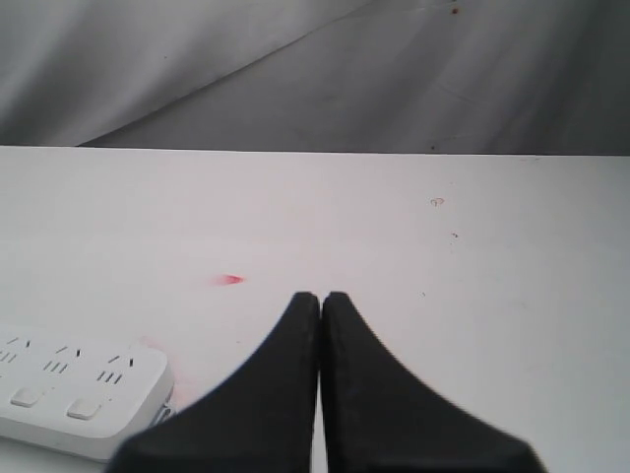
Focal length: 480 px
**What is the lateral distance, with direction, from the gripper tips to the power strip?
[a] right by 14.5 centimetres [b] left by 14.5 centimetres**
b

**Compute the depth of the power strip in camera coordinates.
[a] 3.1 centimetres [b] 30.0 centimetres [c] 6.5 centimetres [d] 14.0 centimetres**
b

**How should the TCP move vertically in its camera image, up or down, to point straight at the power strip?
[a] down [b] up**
a

